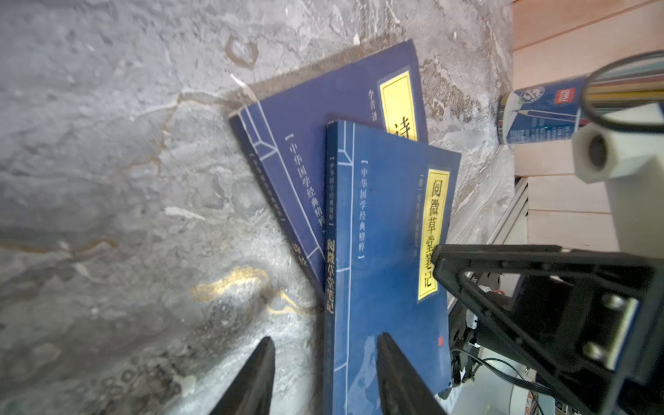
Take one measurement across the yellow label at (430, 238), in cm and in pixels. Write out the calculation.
Actual size ~ 8.8 cm
Edges: (425, 296), (438, 170)
Apparent size = sqrt((438 - 425)**2 + (296 - 170)**2) = 127 px
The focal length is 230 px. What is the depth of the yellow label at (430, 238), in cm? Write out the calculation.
Distance from the camera = focal length * actual size / apparent size = 230 * 8.8 / 127 = 15.9 cm
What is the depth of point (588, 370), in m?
0.105
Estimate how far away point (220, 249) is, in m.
0.096
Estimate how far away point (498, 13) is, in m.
0.274
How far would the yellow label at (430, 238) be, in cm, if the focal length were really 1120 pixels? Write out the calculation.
Distance from the camera = focal length * actual size / apparent size = 1120 * 8.8 / 127 = 77.6 cm
